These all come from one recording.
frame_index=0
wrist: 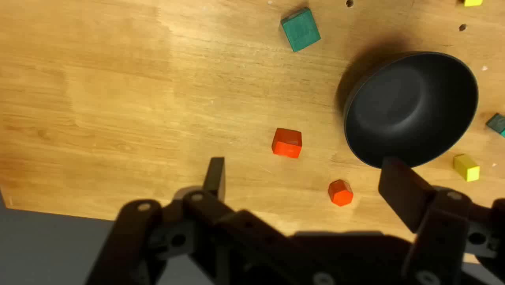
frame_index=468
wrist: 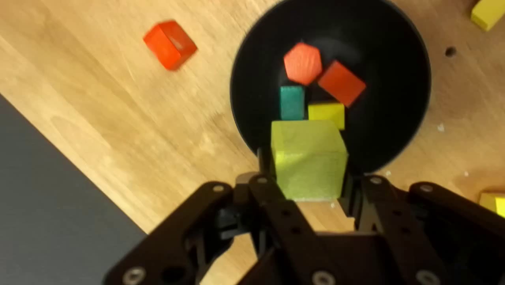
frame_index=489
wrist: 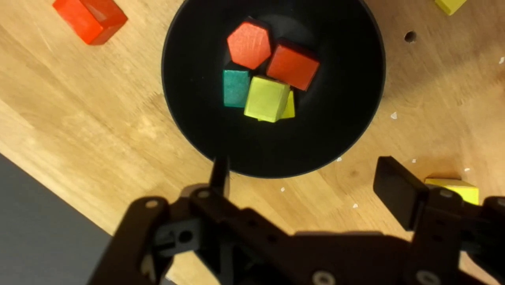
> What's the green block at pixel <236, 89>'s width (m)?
Approx. 0.023 meters
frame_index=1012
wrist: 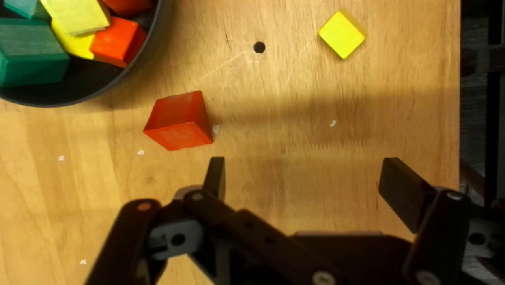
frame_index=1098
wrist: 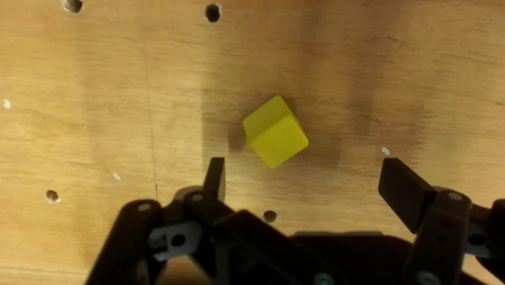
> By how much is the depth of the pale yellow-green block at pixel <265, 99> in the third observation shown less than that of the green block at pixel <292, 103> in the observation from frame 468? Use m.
0.040 meters
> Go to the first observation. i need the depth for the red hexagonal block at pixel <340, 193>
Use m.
Approx. 0.499 meters
